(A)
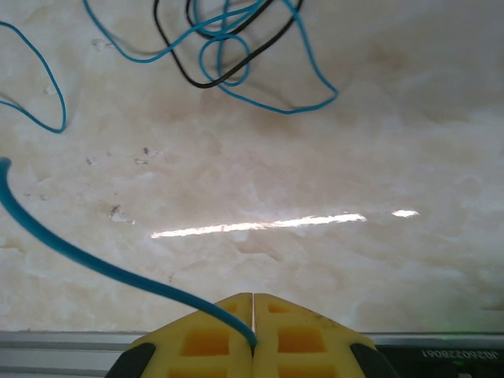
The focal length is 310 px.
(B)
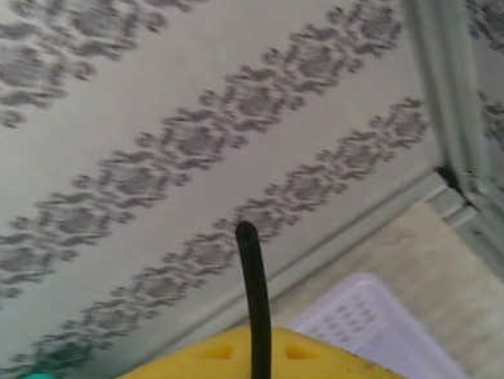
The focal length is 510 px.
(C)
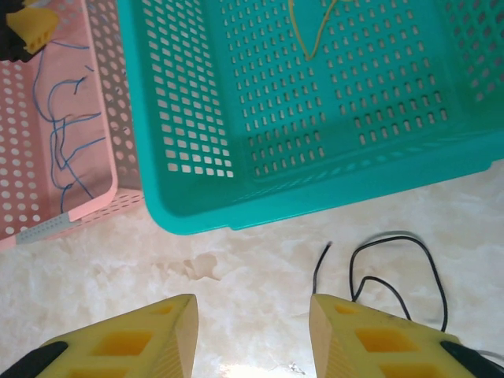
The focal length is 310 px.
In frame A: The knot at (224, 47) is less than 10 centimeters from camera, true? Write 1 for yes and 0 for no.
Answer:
0
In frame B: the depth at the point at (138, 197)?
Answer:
approximately 44.0 centimeters
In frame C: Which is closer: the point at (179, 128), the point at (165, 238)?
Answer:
the point at (179, 128)
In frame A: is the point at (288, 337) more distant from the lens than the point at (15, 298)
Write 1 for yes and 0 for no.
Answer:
0
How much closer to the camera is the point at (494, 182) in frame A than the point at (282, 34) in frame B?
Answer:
22.0 centimeters
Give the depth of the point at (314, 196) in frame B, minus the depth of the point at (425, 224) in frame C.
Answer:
28.8 centimeters
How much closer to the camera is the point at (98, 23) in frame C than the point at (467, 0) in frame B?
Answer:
7.1 centimeters
